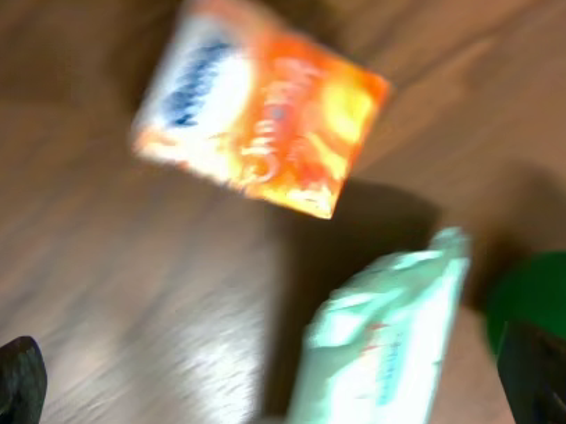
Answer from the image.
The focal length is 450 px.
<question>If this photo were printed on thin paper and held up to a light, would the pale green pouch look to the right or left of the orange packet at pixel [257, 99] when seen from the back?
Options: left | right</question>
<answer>left</answer>
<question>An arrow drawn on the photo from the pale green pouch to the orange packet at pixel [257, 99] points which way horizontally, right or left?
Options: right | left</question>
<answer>left</answer>
